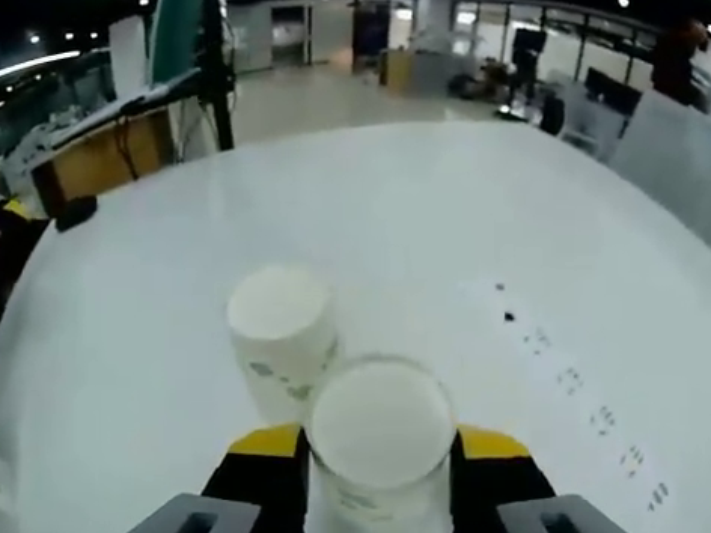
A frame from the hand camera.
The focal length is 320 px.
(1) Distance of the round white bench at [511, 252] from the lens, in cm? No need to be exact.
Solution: Approximately 30 cm.
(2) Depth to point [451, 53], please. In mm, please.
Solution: Approximately 4420 mm.
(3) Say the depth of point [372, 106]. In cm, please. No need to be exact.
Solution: Approximately 410 cm.
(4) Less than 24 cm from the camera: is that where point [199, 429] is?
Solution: Yes.
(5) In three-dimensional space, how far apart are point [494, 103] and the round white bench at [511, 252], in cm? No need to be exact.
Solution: Approximately 587 cm.
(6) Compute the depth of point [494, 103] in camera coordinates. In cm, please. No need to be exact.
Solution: Approximately 482 cm.
